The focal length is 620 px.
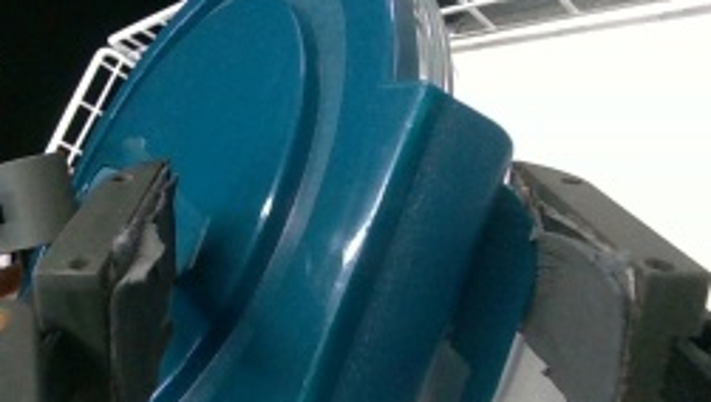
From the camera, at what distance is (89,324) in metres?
0.068

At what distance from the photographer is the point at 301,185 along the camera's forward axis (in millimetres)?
103

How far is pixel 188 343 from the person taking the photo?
0.108 metres

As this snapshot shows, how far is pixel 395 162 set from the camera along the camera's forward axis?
83mm

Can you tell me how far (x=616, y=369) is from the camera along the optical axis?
0.248ft

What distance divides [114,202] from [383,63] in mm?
46

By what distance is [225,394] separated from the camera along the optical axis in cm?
9.4

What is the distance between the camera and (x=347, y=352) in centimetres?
8.3

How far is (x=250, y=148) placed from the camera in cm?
13.0

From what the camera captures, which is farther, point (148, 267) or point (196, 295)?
point (196, 295)

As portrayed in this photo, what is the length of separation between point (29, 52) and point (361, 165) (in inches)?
39.78

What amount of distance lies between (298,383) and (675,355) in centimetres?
4.5

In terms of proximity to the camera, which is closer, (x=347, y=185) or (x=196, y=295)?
(x=347, y=185)

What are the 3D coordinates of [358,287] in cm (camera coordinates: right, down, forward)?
(0.0, 1.1, 8.2)

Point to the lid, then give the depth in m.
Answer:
(256, 185), 0.112 m

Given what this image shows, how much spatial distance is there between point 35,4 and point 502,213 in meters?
1.023

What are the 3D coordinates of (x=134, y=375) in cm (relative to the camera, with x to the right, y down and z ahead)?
(-2.7, 2.2, 7.5)

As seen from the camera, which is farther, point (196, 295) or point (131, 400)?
point (196, 295)
